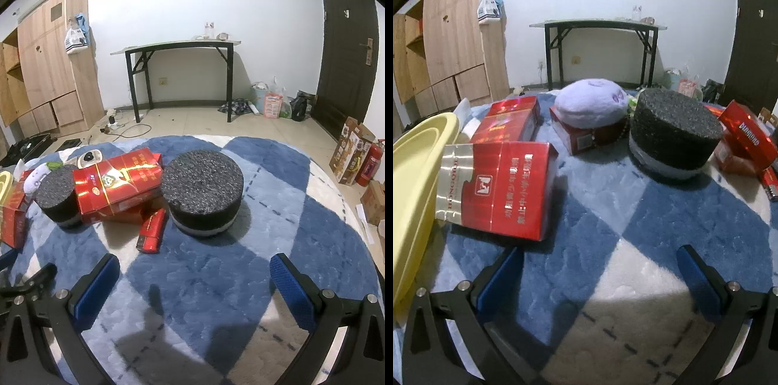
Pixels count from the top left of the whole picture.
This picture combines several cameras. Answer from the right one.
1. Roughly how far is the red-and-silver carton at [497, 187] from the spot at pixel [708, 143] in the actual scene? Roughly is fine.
That's roughly 124 mm.
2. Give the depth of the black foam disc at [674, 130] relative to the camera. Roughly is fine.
The camera is 84 mm from the black foam disc at [674, 130].
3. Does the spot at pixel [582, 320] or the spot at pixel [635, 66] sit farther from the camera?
Probably the spot at pixel [635, 66].
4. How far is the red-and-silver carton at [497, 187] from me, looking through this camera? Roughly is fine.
98 mm, roughly.
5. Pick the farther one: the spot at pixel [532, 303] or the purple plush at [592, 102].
My answer is the purple plush at [592, 102].
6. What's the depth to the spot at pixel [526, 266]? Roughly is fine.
I'd estimate 101 mm.
